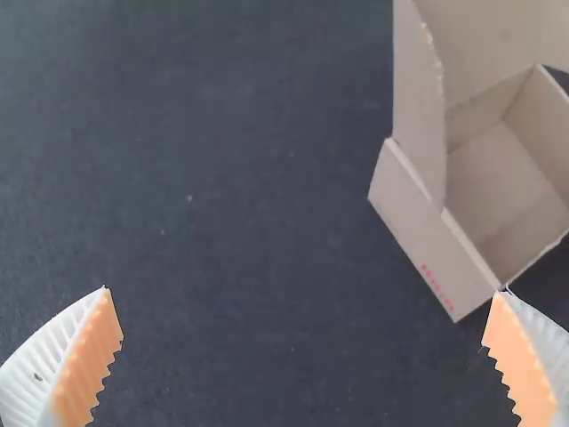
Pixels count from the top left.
**Work out how far the spot at (331, 286) is from the camera's viewpoint.**
0.376m from the camera.

**Work out how far the spot at (359, 310) is from the camera's viewpoint.**
0.369m from the camera.

**Work out how far the spot at (48, 350) is from the camera's viewpoint.**
0.097m from the camera.

**Work out how far the spot at (299, 31) is from the camera's viewpoint.**
0.474m from the camera.

**Work out how far the spot at (25, 258) is from the camera's viewpoint.**
0.371m from the camera.

**Work out how far the spot at (64, 389) is from the camera's viewpoint.**
0.089m from the camera.

